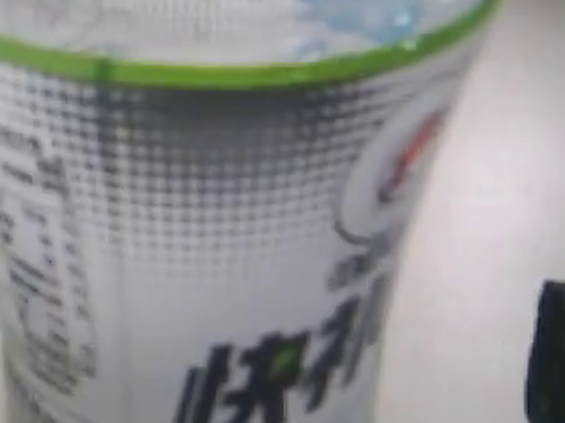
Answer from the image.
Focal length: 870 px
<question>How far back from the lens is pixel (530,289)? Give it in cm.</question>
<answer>Maybe 28.4cm.</answer>
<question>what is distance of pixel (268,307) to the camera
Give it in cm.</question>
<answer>Estimated at 10.6cm.</answer>
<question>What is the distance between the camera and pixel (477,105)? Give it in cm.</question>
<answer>I'd say 38.0cm.</answer>
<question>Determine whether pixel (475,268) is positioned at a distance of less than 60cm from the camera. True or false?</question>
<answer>True</answer>
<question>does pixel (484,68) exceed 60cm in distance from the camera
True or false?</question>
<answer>False</answer>
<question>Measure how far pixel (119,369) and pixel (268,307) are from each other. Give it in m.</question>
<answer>Roughly 0.021m in a straight line.</answer>
